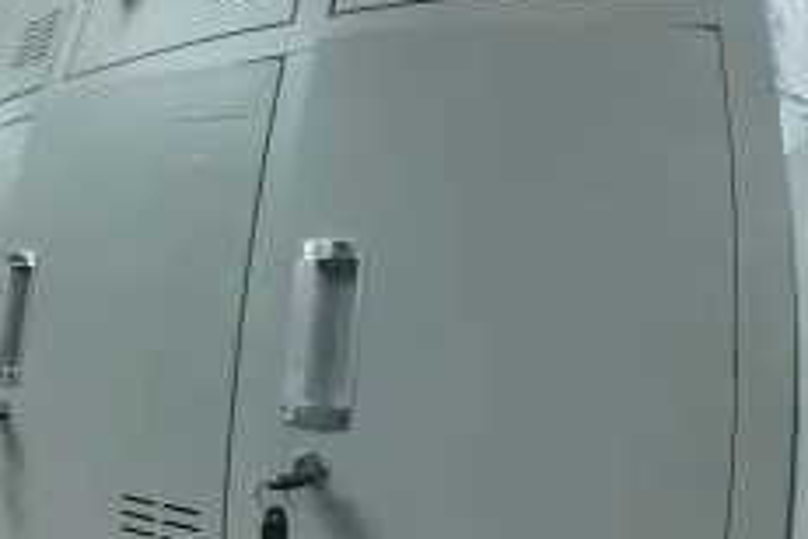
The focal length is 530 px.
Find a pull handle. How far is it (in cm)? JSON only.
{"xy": [323, 299], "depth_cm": 31.3}
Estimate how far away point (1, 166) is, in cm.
42.2
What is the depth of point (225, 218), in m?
0.34
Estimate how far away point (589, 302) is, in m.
0.28
